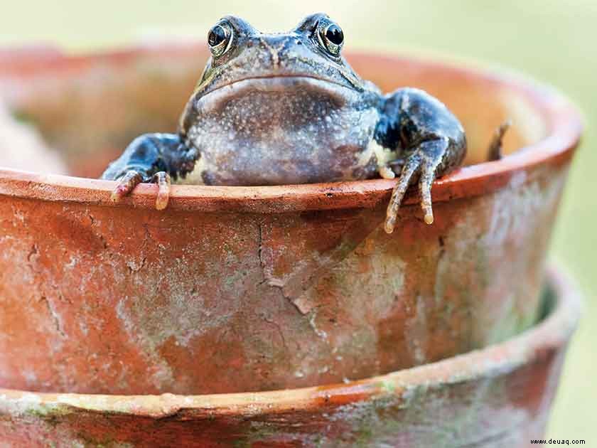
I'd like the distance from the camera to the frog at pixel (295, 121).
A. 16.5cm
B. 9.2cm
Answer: A.
